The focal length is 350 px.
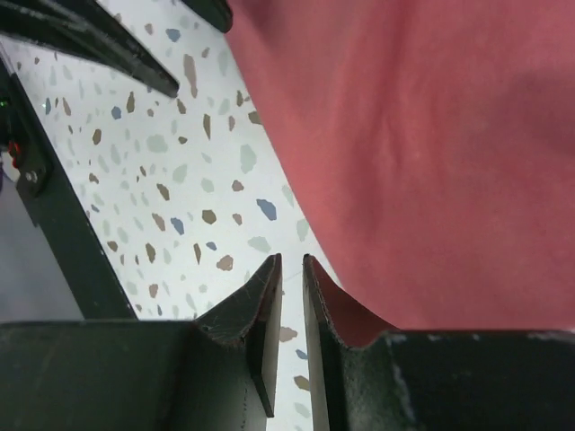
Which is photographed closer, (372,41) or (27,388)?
(27,388)

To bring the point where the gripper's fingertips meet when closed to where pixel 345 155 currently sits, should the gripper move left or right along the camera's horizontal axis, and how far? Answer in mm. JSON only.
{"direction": "right", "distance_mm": 27}

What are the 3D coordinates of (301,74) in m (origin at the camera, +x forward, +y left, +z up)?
(0.191, -0.004, 0.080)

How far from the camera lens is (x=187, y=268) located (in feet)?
1.020

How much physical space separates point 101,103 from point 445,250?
0.327 metres

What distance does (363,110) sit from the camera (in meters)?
0.172

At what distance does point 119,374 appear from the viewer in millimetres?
31

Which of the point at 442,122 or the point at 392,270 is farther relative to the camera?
the point at 392,270

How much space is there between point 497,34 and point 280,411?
0.286 m

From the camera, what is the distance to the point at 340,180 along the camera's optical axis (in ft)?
0.610

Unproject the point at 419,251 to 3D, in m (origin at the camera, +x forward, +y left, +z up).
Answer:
(0.185, -0.065, -0.016)

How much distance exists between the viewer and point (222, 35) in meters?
0.233

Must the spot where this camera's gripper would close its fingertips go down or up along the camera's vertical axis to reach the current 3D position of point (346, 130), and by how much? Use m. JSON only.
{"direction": "up", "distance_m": 0.063}

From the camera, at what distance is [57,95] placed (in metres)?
0.375

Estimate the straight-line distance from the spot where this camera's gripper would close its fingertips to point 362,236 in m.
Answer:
0.059

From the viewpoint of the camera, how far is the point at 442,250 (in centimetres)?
17.9

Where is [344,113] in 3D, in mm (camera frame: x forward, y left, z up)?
(175, -25, 53)

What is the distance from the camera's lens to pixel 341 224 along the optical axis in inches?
7.62

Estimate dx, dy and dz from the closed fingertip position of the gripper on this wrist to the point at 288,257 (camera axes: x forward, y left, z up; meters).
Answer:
(0.094, 0.003, -0.007)

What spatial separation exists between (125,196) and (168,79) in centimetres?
23.6

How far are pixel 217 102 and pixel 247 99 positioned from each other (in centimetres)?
2.8

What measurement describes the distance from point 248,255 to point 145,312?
0.174 m

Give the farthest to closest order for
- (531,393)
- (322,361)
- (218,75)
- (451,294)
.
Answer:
(218,75), (451,294), (322,361), (531,393)

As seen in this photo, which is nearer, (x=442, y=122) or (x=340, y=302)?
(x=340, y=302)

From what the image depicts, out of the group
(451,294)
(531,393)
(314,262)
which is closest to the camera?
(531,393)

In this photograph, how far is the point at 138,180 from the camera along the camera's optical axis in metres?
0.325

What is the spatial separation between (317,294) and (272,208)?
146 mm
